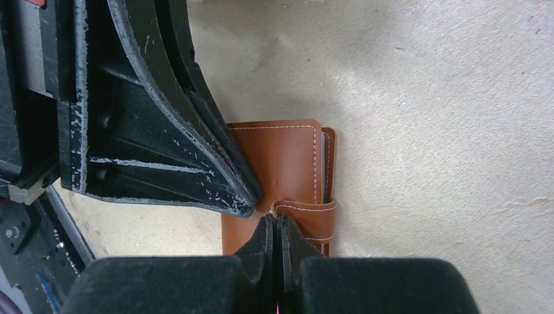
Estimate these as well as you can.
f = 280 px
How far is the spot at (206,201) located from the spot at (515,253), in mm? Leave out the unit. 154
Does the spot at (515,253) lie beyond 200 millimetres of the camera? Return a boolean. false
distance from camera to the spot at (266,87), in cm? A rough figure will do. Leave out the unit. 19
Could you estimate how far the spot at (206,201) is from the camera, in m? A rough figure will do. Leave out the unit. 0.15
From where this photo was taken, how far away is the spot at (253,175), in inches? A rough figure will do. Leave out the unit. 6
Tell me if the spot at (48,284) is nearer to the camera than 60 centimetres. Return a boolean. true
